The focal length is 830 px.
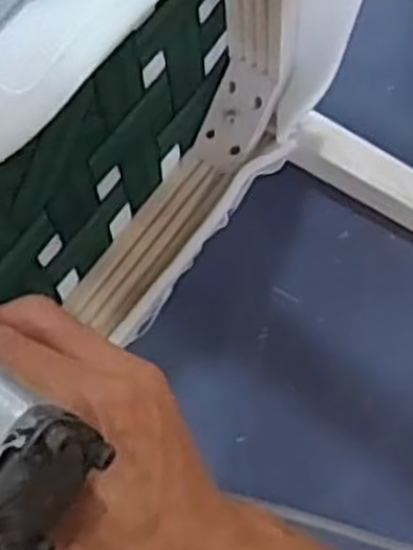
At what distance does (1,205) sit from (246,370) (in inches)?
10.88

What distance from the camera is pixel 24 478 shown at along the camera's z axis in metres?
0.24

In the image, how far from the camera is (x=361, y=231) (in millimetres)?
760

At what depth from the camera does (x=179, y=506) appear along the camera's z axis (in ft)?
1.01

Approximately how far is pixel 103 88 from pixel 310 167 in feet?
0.88

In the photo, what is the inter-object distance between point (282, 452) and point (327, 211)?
221 millimetres

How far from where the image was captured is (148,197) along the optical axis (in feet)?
2.47

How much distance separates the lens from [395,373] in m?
0.73

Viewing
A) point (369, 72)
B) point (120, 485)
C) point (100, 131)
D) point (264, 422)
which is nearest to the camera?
point (120, 485)

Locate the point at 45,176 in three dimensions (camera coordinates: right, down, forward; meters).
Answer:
(-0.107, -0.066, 0.562)

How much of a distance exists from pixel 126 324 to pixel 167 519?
418mm

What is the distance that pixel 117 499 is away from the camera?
29.5cm

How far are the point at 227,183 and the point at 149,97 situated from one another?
14.9 cm

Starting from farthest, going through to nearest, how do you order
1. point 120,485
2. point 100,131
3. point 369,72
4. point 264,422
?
point 369,72, point 264,422, point 100,131, point 120,485

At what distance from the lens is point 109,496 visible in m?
0.29

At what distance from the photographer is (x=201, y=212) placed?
748 millimetres

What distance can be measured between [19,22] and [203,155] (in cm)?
43.7

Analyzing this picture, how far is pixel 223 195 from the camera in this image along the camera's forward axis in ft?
2.46

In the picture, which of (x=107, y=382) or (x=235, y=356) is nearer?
(x=107, y=382)

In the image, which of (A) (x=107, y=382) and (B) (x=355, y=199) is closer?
(A) (x=107, y=382)

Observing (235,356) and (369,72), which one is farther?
(369,72)

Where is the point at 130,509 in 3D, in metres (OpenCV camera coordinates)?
(-0.025, 0.079, 0.297)

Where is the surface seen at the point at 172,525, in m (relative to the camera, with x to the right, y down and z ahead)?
(-0.011, 0.088, 0.306)
